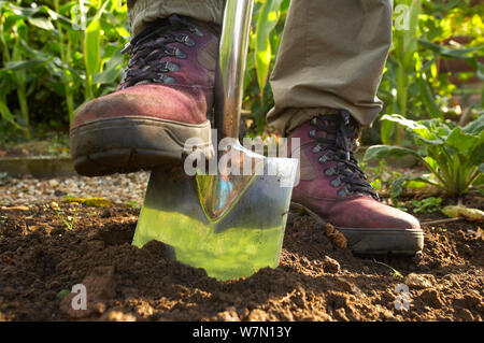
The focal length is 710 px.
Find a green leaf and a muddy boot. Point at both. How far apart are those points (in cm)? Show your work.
Green leaf: at (387, 152), depth ≈ 138.8 cm
Muddy boot: at (152, 101), depth ≈ 86.3 cm
Gap in the image plane ≈ 39.7 cm
Depth gap = 138.8 - 86.3 = 52.5 cm
Distance = sqrt(gap in the image plane^2 + depth gap^2) = sqrt(39.7^2 + 52.5^2) = 65.8 cm
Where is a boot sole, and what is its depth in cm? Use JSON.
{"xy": [133, 144], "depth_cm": 82.6}
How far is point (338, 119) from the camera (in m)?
1.174
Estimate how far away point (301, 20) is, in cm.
116.0
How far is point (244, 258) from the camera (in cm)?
90.0
